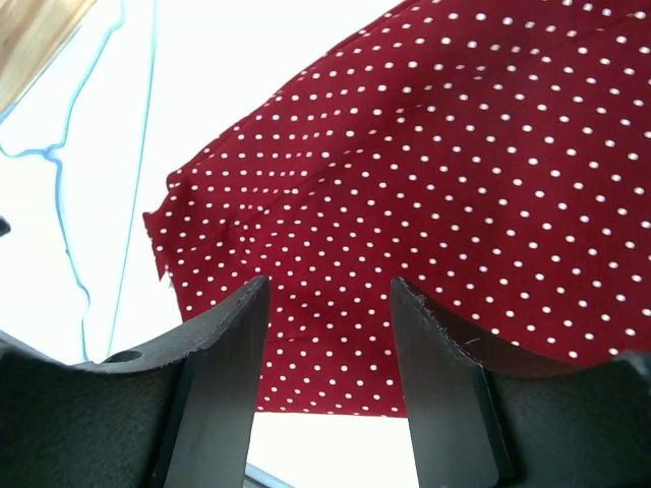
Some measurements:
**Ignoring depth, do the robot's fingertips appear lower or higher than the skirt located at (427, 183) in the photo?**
lower

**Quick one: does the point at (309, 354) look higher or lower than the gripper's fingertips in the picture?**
lower

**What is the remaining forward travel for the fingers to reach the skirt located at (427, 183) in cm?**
10.1cm

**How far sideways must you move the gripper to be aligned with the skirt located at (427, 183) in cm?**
5.8cm right

